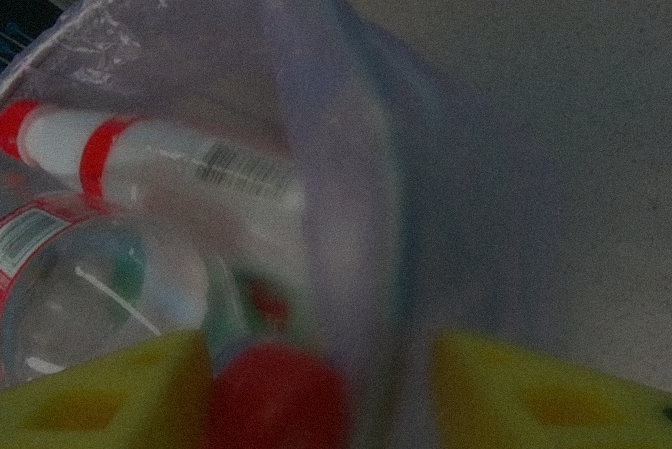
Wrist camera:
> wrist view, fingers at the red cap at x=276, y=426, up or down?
I'd say down.
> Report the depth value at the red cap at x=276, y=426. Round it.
9 centimeters or so.
